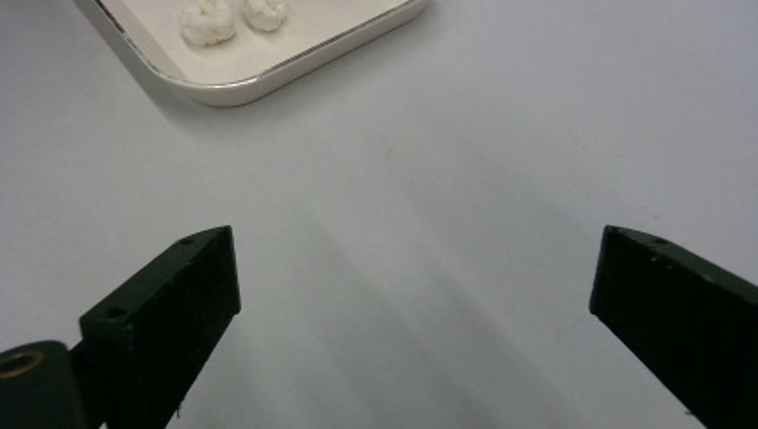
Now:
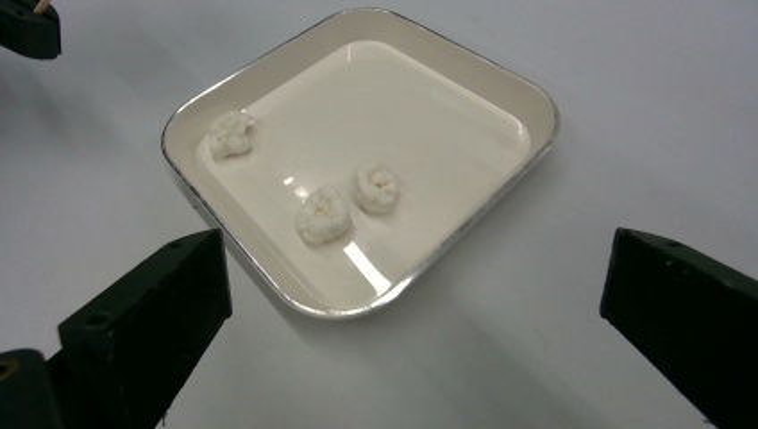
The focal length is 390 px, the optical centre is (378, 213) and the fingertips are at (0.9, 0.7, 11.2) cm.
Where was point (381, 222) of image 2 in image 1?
[265, 40]
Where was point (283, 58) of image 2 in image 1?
out of view
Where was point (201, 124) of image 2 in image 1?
out of view
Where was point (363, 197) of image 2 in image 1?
[250, 9]
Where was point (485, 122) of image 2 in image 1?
out of view
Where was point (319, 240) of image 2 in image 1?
[199, 39]
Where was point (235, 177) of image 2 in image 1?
out of view
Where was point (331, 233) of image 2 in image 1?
[212, 34]
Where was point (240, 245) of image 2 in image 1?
[112, 17]
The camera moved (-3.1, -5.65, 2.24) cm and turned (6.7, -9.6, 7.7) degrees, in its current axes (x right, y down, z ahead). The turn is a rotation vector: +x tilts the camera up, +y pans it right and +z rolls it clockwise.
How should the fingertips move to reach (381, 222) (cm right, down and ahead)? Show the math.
Match in image 1: (265, 40)
Lens distortion: small
With the camera's turn undone = (265, 40) rotated by (-6.7, 9.6, -7.7) degrees = (319, 108)
Disparity in y = 108 − 222 = -114 px
Pixels from centre = 108 − 213 = -105 px
Depth = (focal length × move down − pixels from centre × move ahead) / disparity = (390 × (-5.65) − (-105) × 2.24) / (-114) = (-2203.5 − (-235.2)) / (-114) = -1968.3 / (-114) = 17.3 cm
Right of the camera = (x − centre x) × depth / focal length = (381 − 378) × 17.3 / 390 = 0.1 cm
Down from the camera = (y − centre y) × depth / focal length = (222 − 213) × 17.3 / 390 = 0.4 cm
Offset = (right, down, depth) − fingertips = (0.1, 0.4, 17.3) − (0.9, 0.7, 11.2) = (-0.8, -0.3, 6.1) cm
Between the fingers? no
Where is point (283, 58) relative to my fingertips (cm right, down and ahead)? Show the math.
Match in image 1: out of view, so can't triangulate
Depth by eye ≈ 22.0 cm
Right of the camera ≈ -5.4 cm
Down from the camera ≈ -8.9 cm
Offset = (right, down, depth) − fingertips = (-5.4, -8.9, 22.0) − (0.9, 0.7, 11.2) = (-6.3, -9.6, 10.8) cm
Between the fingers? no
